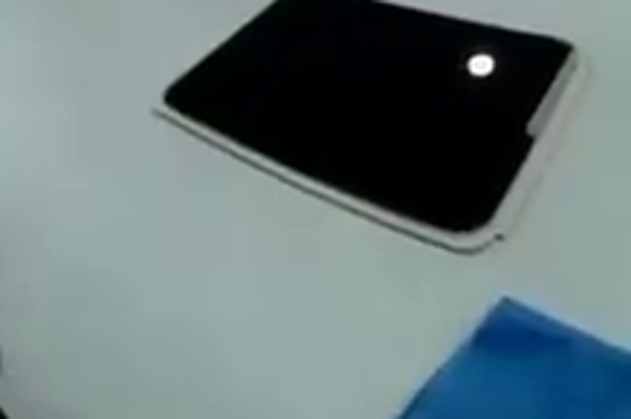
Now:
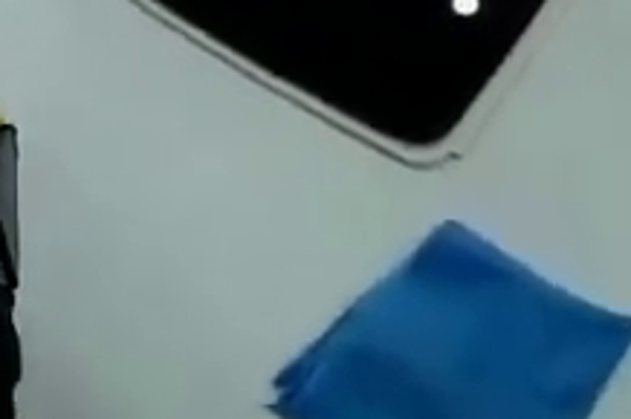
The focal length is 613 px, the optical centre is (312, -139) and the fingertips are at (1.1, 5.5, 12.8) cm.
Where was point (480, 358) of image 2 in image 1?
[548, 418]
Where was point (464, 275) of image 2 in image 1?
[524, 346]
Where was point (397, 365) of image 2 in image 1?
out of view
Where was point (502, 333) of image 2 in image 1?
[565, 394]
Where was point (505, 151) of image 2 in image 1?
[547, 227]
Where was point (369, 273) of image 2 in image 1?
[433, 357]
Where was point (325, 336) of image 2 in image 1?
out of view
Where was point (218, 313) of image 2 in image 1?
[293, 409]
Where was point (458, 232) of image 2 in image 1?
[514, 308]
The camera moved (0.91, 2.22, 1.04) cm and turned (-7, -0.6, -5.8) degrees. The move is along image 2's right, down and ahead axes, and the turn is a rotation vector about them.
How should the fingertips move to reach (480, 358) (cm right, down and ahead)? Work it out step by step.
In image 1: (548, 418)
Lens distortion: too large to triangulate
Depth by eye ≈ 14.9 cm
Right of the camera ≈ 5.6 cm
Down from the camera ≈ 16.7 cm
From the fingertips = (right, down, depth) − fingertips = (5.6, 16.7, 14.9) − (1.1, 5.5, 12.8) = (4.5, 11.2, 2.1) cm
Between the fingers? no
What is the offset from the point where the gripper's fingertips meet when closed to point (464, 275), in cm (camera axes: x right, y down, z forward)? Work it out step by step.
In image 1: (524, 346)
Lens distortion: too large to triangulate
Depth by eye ≈ 18.1 cm
Right of the camera ≈ 5.5 cm
Down from the camera ≈ 15.2 cm
From the fingertips = (right, down, depth) − fingertips = (5.5, 15.2, 18.1) − (1.1, 5.5, 12.8) = (4.4, 9.7, 5.3) cm
Between the fingers? no
